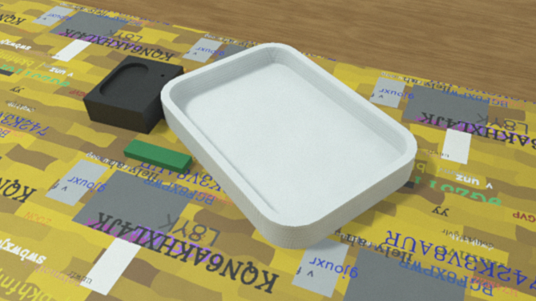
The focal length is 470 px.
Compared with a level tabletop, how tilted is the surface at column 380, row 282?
around 0 degrees
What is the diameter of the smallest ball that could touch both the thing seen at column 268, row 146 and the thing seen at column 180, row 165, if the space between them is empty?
around 0.5 cm
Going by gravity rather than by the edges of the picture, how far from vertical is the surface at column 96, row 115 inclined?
around 0 degrees
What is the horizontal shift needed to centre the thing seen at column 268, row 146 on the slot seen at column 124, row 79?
around 19.1 cm
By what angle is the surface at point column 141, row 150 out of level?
around 1 degree
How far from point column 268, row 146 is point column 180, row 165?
around 9.1 cm
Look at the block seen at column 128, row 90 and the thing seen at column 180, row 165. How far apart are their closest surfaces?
around 1.7 cm
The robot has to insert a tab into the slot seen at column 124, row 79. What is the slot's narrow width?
around 3.7 cm
